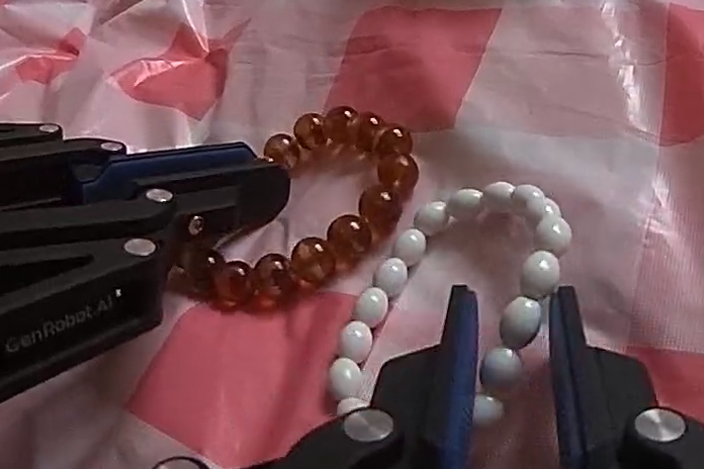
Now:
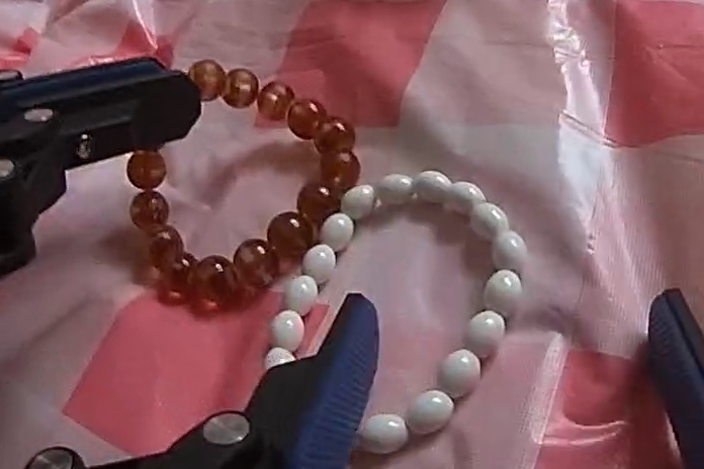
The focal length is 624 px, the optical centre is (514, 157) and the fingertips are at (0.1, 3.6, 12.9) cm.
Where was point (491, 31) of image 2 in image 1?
[545, 42]
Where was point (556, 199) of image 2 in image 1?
[613, 205]
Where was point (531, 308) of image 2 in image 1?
[591, 309]
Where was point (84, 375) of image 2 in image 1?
[146, 376]
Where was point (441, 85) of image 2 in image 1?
[499, 94]
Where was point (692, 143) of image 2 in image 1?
out of view
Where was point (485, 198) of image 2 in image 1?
[545, 204]
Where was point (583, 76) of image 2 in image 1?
[636, 86]
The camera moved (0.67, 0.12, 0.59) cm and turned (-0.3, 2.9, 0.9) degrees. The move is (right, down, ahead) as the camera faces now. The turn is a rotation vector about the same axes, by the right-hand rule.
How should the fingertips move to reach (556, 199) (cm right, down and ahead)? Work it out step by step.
Same point in image 1: (613, 205)
Lens distortion: small
Corrected for the turn = (613, 205) rotated by (0.3, -2.9, -0.9) degrees = (582, 200)
Parallax in x = 582 − 556 = 26 px
Pixels from centre = 582 − 514 = 68 px
Depth = (focal length × move right − pixels from centre × move ahead) / parallax = (624 × 0.67 − 68 × 0.59) / 26 = (418.08 − 40.12) / 26 = 377.96 / 26 = 14.5 cm
Right of the camera = (x − centre x) × depth / focal length = (556 − 514) × 14.5 / 624 = 1.0 cm
Down from the camera = (y − centre y) × depth / focal length = (199 − 157) × 14.5 / 624 = 1.0 cm
Offset = (right, down, depth) − fingertips = (1.0, 1.0, 14.5) − (0.1, 3.6, 12.9) = (0.9, -2.6, 1.6) cm
Between the fingers? no
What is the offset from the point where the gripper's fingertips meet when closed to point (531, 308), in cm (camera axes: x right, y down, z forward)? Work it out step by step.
Same point in image 1: (591, 309)
Lens distortion: small
Corrected for the turn = (591, 309) rotated by (0.3, -2.9, -0.9) degrees = (561, 304)
Parallax in x = 561 − 531 = 30 px
Pixels from centre = 561 − 514 = 47 px
Depth = (focal length × move right − pixels from centre × move ahead) / parallax = (624 × 0.67 − 47 × 0.59) / 30 = (418.08 − 27.73) / 30 = 390.35 / 30 = 13.0 cm
Right of the camera = (x − centre x) × depth / focal length = (531 − 514) × 13.0 / 624 = 0.4 cm
Down from the camera = (y − centre y) × depth / focal length = (308 − 157) × 13.0 / 624 = 3.1 cm
Offset = (right, down, depth) − fingertips = (0.4, 3.1, 13.0) − (0.1, 3.6, 12.9) = (0.3, -0.5, 0.1) cm
Between the fingers? yes
